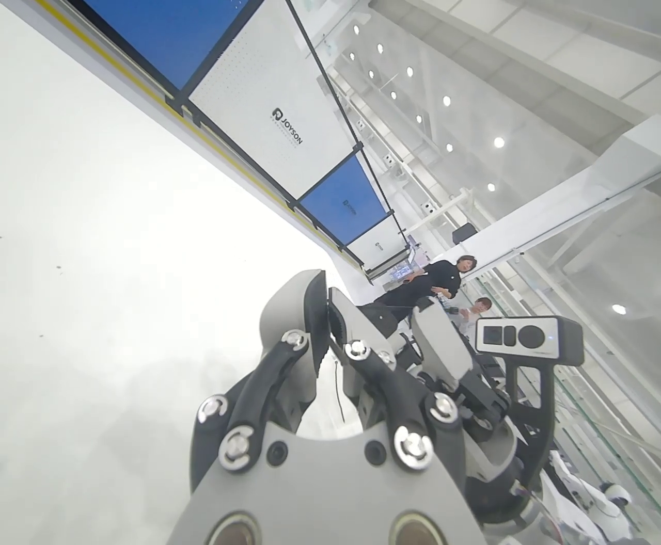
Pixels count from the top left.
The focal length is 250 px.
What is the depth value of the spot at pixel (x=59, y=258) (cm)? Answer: 15.5
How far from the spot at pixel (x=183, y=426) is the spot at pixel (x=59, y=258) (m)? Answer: 0.145
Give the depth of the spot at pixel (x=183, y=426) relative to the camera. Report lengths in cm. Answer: 16.6
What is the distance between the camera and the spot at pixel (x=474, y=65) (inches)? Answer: 128.8
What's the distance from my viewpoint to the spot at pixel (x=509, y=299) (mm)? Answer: 4493
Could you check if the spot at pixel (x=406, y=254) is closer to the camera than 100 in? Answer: no
